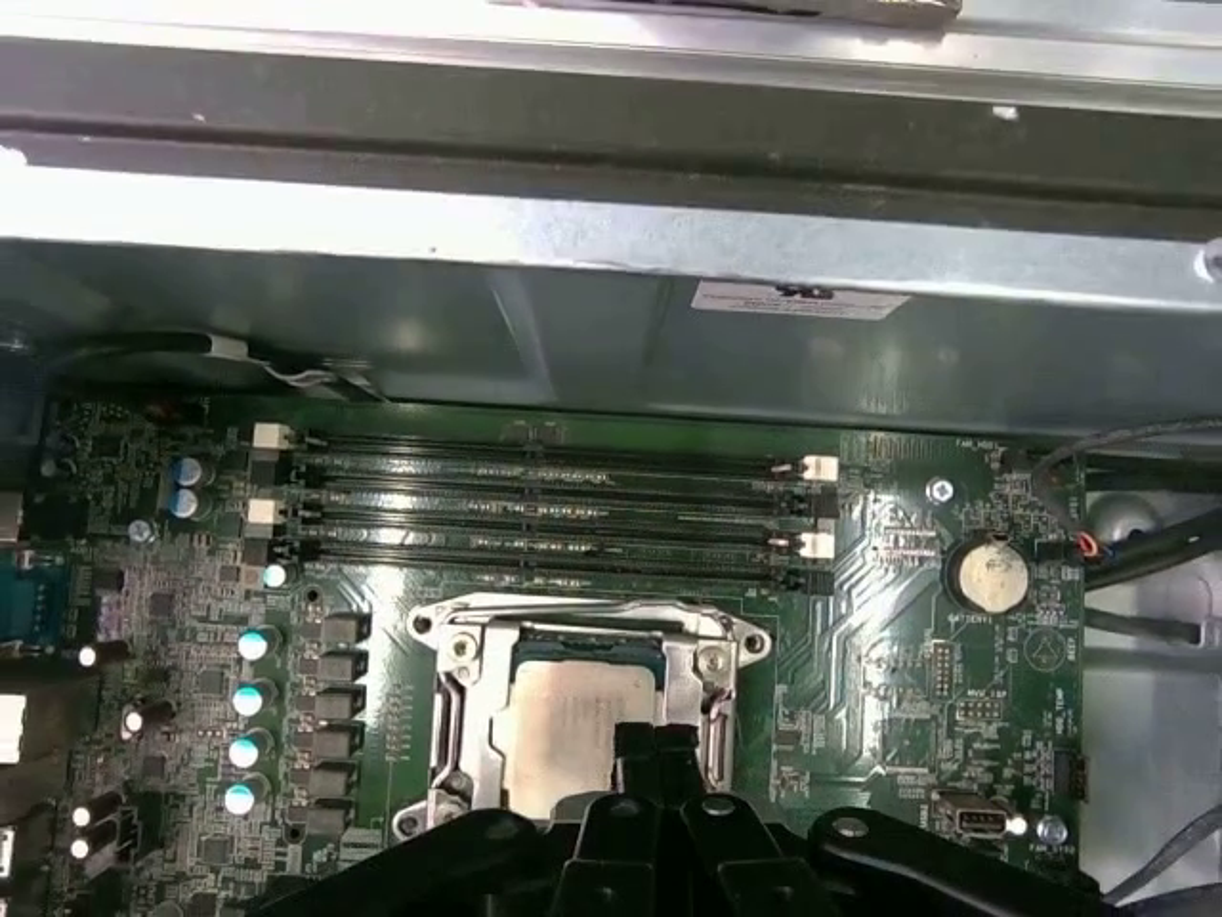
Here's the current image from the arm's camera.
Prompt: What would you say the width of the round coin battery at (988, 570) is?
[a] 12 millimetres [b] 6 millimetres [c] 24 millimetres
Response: [c] 24 millimetres

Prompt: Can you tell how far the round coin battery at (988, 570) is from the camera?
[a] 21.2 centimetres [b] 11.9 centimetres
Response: [a] 21.2 centimetres

